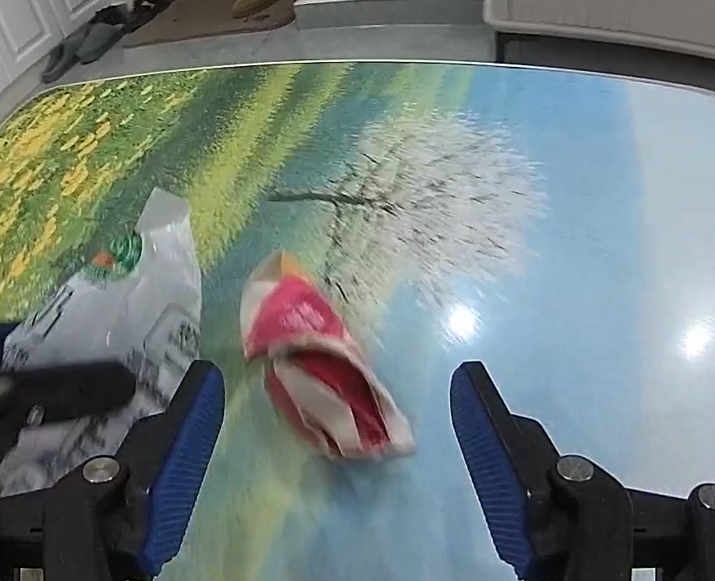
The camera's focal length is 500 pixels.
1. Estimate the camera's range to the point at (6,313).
8.3 inches
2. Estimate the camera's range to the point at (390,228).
8.0 inches
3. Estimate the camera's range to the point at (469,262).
7.4 inches
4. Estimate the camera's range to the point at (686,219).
7.1 inches
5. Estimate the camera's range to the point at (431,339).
6.7 inches
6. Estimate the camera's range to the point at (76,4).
66.7 inches
